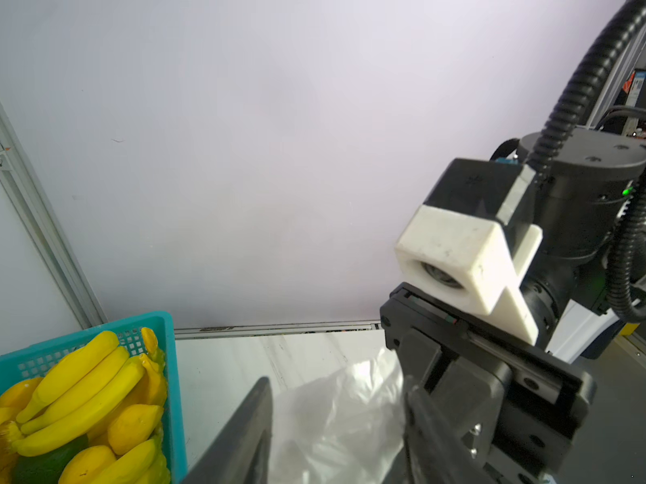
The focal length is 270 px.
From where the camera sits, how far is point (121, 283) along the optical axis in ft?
2.02

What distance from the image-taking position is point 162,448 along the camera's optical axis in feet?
1.35

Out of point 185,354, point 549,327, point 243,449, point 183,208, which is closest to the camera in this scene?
point 243,449

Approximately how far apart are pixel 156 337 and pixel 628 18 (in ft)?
2.00

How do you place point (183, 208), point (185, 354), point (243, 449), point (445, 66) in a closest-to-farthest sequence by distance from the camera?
point (243, 449), point (445, 66), point (183, 208), point (185, 354)

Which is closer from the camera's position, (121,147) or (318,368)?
(121,147)

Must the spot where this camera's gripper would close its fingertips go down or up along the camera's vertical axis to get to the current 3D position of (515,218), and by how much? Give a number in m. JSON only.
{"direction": "up", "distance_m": 0.057}

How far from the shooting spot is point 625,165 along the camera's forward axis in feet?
0.40

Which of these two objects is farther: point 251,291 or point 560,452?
point 251,291

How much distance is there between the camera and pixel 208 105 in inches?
17.76

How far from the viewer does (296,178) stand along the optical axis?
20.61 inches

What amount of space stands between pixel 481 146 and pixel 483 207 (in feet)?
1.76

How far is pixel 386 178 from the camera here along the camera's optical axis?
1.764ft

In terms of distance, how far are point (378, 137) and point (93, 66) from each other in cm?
45.0

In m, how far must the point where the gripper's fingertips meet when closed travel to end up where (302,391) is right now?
0.01

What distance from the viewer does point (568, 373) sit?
0.11 metres

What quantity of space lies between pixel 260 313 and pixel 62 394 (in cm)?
36.6

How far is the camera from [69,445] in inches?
14.94

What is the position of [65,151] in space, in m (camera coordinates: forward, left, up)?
(0.473, 0.422, 0.141)

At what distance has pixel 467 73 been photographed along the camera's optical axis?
452mm

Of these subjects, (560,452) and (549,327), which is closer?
(560,452)

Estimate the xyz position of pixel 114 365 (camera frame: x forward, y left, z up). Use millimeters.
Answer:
(436, 314, -175)

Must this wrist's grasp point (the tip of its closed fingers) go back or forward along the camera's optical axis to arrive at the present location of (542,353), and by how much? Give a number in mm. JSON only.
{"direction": "forward", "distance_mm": 22}

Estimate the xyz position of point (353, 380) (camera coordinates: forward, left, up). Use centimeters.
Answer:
(9.1, -1.1, -4.4)

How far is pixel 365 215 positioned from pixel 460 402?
477mm

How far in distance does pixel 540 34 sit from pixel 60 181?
0.85 m

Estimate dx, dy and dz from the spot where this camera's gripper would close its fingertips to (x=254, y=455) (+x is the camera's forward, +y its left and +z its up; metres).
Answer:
(-0.019, 0.023, -0.004)
